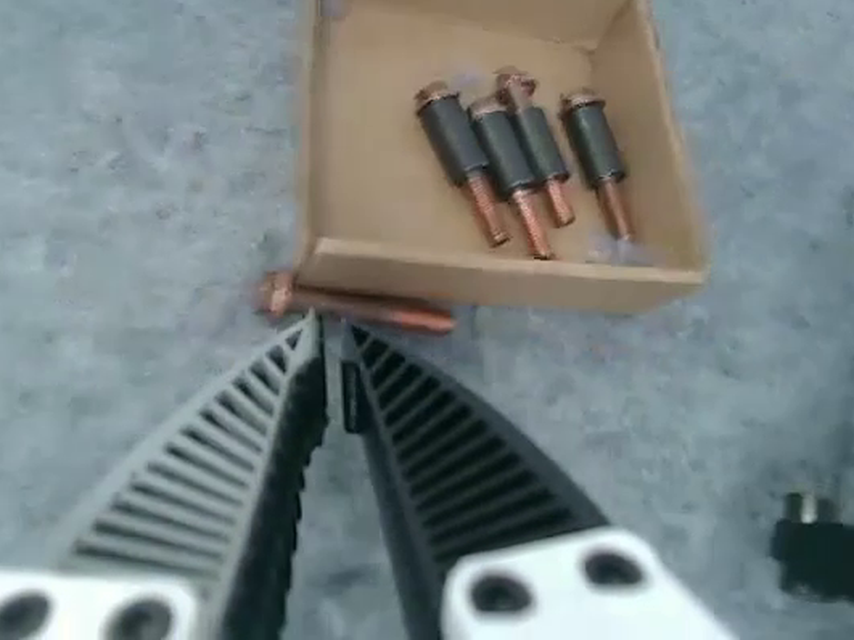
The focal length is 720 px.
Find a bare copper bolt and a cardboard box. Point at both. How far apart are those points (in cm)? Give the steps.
Bare copper bolt: at (359, 307), depth ~ 26.4 cm
Cardboard box: at (489, 280), depth ~ 26.3 cm
Gap across the image ~ 4.8 cm
Depth gap = 26.4 - 26.3 = 0.1 cm
Straight-line distance = sqrt(gap across the image**2 + depth gap**2) = sqrt(4.8**2 + 0.1**2) = 4.8 cm
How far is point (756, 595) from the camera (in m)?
0.262
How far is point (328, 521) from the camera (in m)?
0.234
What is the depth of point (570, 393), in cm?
28.1
